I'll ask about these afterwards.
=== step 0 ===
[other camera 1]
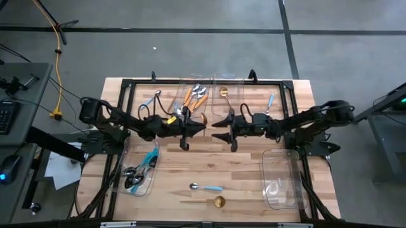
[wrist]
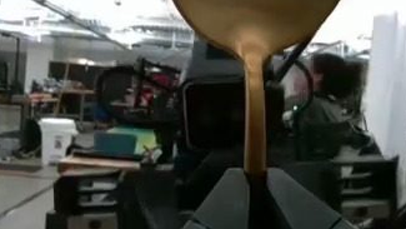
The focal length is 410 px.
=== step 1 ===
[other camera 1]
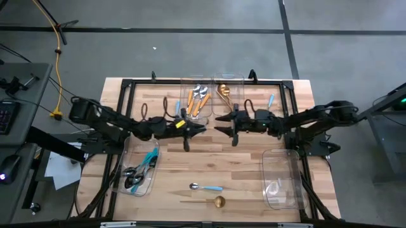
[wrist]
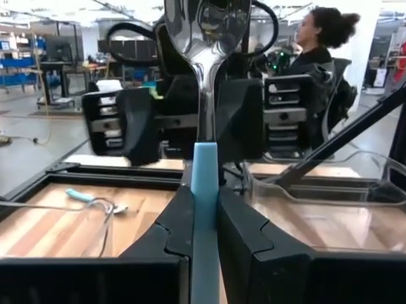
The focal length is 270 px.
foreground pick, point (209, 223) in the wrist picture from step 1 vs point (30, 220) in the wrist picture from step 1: point (209, 223) in the wrist picture from step 1
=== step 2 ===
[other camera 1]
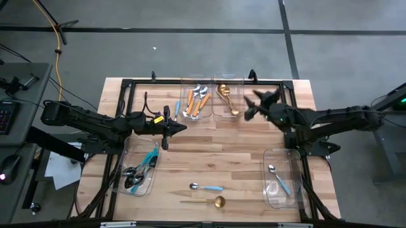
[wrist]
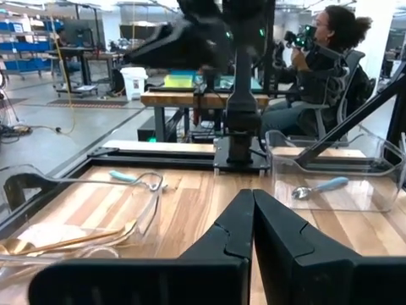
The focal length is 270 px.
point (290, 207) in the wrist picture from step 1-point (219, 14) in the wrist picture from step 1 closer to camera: point (219, 14) in the wrist picture from step 1
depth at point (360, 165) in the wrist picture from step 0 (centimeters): 22.1
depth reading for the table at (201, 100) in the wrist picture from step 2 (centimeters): 164.9
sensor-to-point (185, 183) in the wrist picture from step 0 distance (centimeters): 21.9
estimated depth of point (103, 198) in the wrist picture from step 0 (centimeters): 22.3
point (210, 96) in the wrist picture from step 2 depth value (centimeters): 162.7
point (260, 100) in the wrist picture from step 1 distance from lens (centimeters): 20.2
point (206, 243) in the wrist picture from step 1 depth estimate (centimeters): 9.3
